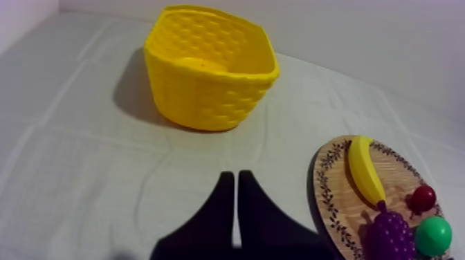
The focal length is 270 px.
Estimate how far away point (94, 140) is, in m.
0.33
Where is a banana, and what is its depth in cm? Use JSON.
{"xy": [365, 177], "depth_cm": 38.6}
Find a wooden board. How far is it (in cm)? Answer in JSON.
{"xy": [347, 214], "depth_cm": 35.2}
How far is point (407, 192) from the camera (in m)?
0.42
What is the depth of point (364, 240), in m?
0.32
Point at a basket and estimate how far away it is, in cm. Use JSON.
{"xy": [187, 54], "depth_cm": 51.3}
